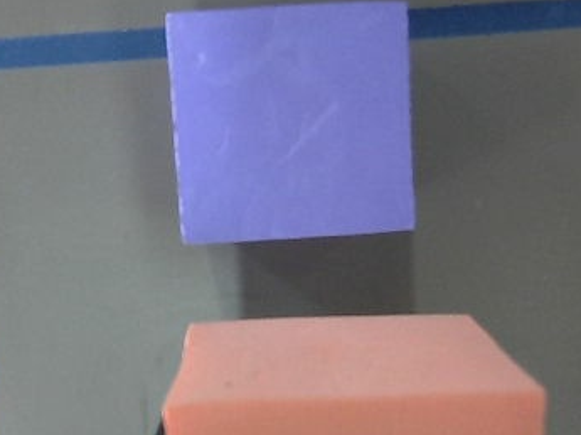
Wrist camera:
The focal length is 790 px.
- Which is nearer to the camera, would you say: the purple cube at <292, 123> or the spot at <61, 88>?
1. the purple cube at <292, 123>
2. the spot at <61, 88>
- 1
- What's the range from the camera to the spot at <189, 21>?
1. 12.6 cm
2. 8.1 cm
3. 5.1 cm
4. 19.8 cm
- 4
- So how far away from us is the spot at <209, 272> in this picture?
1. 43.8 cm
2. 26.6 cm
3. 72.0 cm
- 2
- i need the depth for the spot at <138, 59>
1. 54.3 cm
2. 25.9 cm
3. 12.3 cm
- 2
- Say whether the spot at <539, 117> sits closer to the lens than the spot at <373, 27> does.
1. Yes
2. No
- 2
